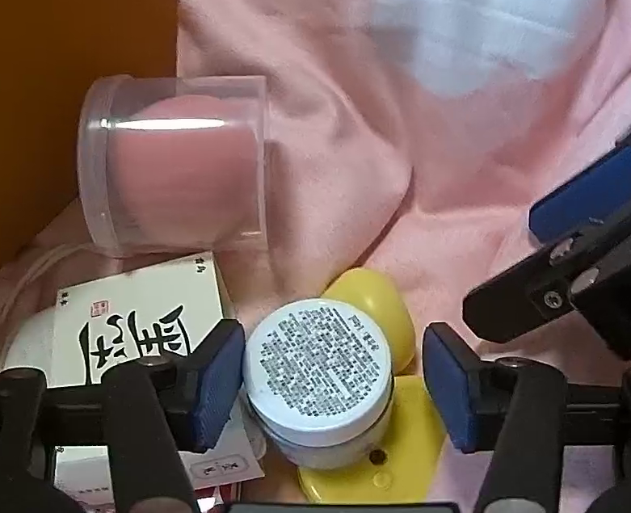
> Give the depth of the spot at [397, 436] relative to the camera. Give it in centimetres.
About 15.6 cm from the camera.
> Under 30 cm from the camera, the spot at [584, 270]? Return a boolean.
True
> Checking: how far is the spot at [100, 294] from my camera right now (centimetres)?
18.3 cm, roughly.
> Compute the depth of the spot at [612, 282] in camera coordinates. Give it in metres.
About 0.099 m.
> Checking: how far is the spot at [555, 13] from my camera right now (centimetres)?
20.6 cm or so.
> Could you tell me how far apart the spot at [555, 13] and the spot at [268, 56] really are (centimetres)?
It comes to 11.8 cm.
